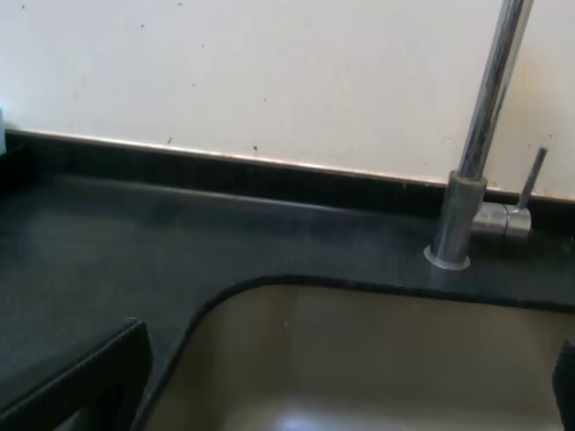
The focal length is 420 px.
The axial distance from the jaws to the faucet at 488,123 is 295 mm.
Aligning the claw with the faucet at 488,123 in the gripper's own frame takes 117 mm right and 40 mm down.
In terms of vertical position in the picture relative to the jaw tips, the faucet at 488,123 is further up.
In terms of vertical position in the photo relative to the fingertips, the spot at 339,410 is further down.
